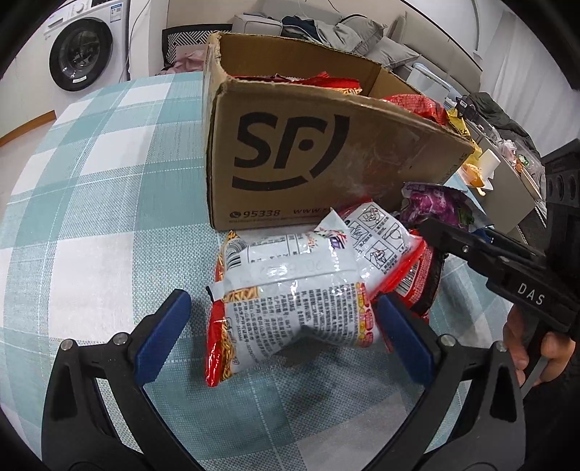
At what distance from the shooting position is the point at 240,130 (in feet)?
0.33

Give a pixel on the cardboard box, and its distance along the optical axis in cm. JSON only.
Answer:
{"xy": [326, 156], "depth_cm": 13.0}

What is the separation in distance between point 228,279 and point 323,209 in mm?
101

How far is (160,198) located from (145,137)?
0.375 ft

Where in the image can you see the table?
(91, 225)

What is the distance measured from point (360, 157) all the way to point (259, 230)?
0.329 ft

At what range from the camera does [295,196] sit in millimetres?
159

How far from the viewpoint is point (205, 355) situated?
0.12 metres

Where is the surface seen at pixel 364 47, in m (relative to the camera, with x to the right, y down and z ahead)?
(0.619, -1.373, 1.206)

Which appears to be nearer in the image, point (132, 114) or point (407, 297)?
point (407, 297)

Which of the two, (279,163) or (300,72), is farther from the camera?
(300,72)

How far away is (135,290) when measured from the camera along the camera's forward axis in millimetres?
134

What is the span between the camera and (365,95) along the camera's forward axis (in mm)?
278

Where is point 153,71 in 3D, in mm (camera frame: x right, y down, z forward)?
(-1023, -1229, 1212)

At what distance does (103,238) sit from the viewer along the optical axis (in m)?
0.15

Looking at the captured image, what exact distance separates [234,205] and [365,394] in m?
0.17

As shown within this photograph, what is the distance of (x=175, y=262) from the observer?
0.15m

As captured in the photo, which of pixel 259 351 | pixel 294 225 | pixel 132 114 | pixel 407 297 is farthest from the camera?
pixel 132 114

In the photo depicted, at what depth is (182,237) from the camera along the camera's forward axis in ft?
0.55
